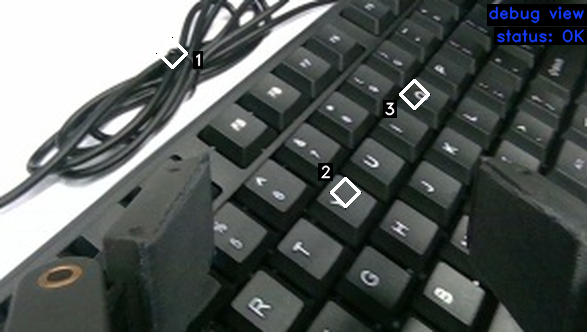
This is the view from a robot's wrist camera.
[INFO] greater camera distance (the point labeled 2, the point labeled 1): The point labeled 1.
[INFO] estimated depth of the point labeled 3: 16.0cm.
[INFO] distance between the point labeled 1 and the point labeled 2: 8.9cm.
